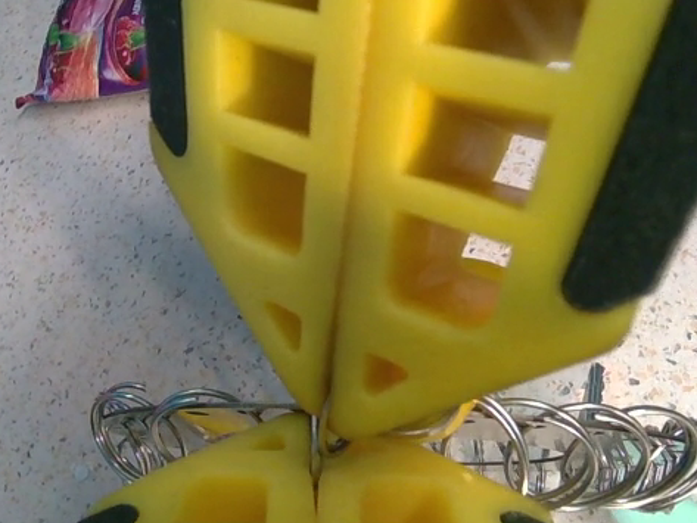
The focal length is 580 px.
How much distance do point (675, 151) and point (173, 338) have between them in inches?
10.47

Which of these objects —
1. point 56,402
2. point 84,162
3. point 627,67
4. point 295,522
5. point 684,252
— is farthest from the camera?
point 84,162

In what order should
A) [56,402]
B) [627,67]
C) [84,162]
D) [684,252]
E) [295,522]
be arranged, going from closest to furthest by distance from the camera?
1. [627,67]
2. [295,522]
3. [684,252]
4. [56,402]
5. [84,162]

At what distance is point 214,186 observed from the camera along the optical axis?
0.059m

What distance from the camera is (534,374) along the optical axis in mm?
51

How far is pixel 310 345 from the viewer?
0.208ft

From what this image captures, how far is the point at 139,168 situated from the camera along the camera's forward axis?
1.085 ft

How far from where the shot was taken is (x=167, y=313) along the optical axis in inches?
11.18

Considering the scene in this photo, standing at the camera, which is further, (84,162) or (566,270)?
(84,162)

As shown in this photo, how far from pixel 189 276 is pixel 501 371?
0.256m

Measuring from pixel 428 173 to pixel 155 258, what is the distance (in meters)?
0.271

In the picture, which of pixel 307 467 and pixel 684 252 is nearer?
pixel 307 467

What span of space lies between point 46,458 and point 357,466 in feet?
0.813

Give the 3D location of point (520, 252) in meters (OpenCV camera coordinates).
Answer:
(0.014, -0.001, 0.046)

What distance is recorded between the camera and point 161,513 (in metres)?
0.063

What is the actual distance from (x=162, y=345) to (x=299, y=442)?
0.703 ft

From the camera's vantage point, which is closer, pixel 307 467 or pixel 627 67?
pixel 627 67

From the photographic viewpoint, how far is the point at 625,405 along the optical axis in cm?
22.2

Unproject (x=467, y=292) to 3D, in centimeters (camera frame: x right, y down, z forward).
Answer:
(1.2, 0.3, 6.0)

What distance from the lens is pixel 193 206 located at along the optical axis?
63mm

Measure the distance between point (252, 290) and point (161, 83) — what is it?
0.96 inches

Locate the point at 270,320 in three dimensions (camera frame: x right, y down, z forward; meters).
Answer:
(-0.009, 0.007, 0.065)

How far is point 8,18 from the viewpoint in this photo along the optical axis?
0.436 metres
